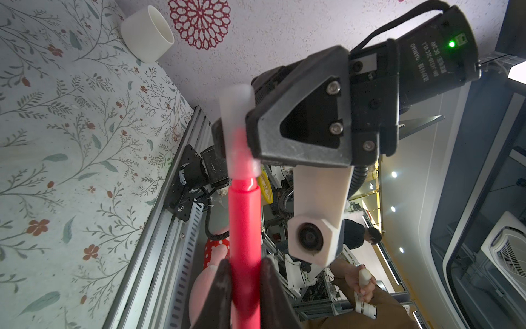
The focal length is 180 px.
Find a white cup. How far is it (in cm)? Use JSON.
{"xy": [146, 33], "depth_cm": 41.8}
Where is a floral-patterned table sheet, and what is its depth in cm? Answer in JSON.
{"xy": [96, 112], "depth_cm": 31.5}
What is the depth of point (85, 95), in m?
0.309
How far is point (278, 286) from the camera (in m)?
0.072
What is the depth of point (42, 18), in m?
0.285
